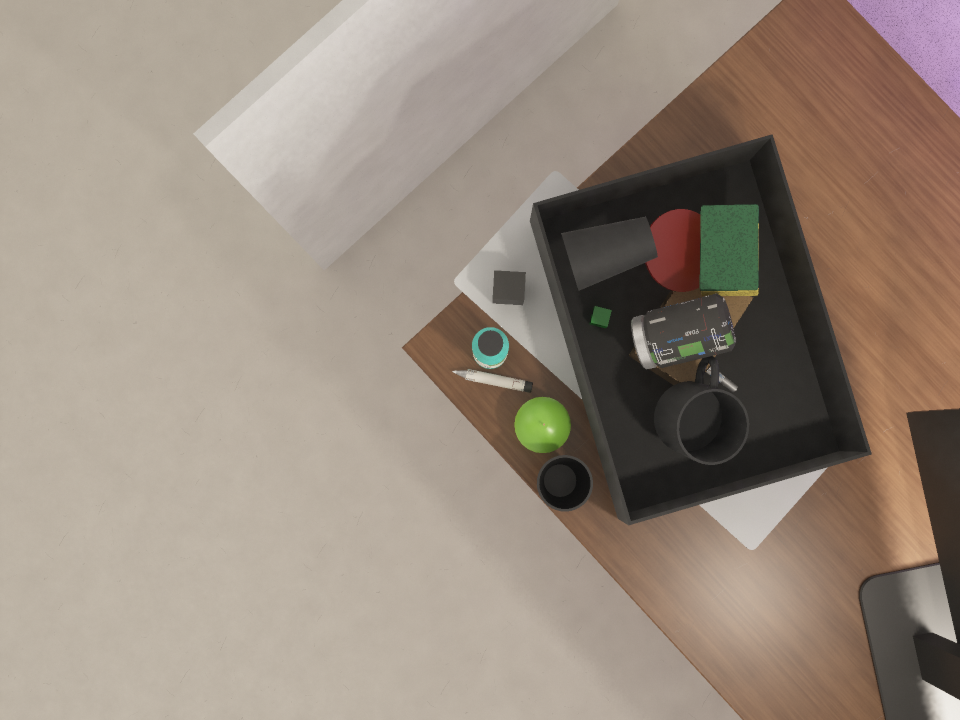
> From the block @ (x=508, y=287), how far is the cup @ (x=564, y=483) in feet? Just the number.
0.9
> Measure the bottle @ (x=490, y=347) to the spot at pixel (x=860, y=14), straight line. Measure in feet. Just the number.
2.2
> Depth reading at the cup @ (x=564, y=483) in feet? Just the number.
5.1
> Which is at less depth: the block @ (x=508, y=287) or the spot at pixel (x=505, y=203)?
block @ (x=508, y=287)
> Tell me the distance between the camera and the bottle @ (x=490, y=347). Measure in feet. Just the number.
4.7
